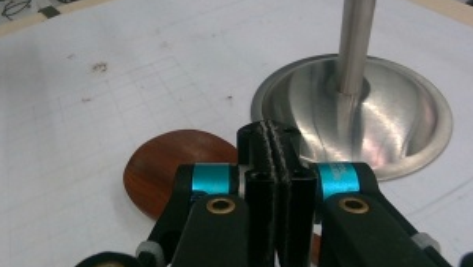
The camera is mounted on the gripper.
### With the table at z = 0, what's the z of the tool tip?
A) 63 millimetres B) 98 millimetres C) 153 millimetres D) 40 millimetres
B

